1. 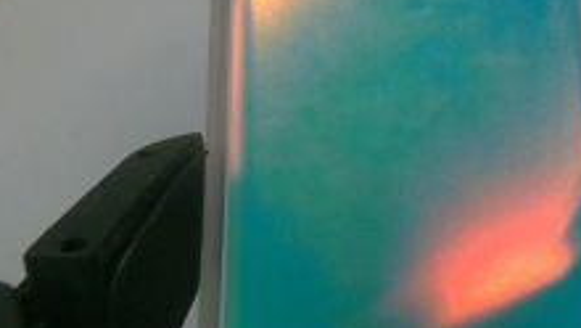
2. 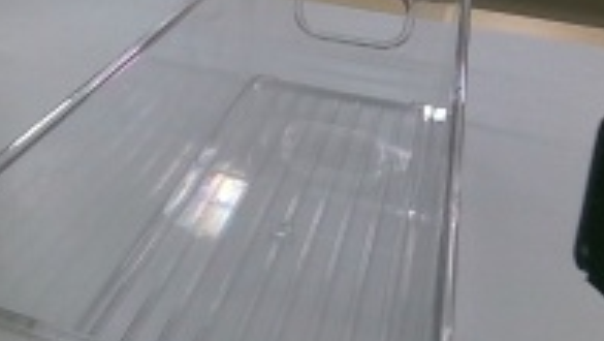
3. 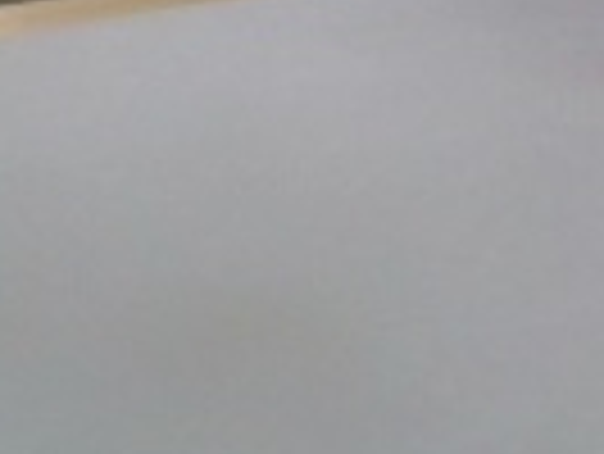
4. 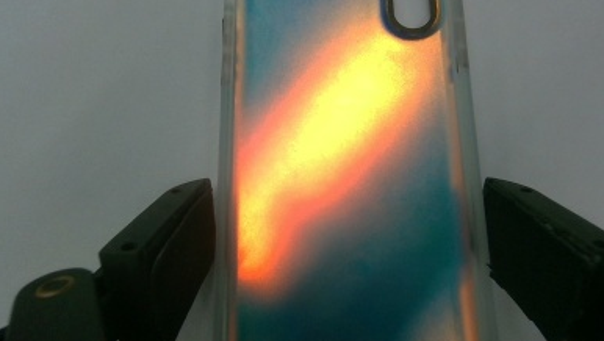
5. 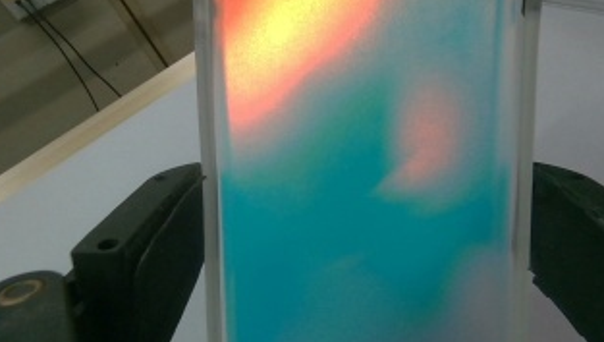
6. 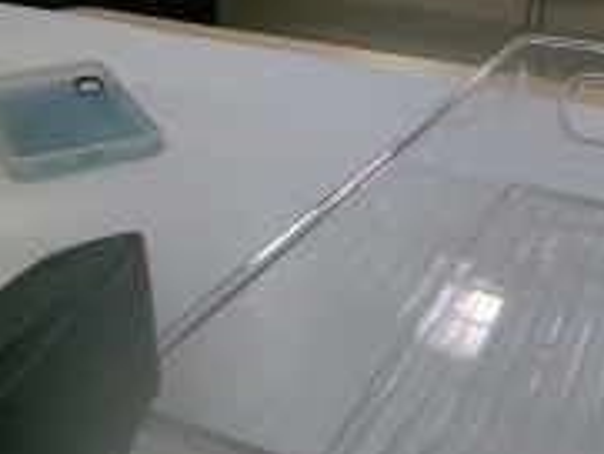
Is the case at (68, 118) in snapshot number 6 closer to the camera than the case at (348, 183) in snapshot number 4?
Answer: No
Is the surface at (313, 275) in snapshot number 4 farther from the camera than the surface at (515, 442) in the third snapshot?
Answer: No
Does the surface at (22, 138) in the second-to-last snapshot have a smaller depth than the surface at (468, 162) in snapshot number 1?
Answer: No
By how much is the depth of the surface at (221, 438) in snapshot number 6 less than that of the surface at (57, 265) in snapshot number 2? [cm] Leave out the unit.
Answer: 6.7
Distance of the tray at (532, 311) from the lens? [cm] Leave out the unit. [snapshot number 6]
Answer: 25.5
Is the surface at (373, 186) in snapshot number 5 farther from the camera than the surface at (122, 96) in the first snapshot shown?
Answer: No
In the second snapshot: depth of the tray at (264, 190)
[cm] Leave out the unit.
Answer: 27.4
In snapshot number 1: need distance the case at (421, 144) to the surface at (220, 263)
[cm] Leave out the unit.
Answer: 3.4
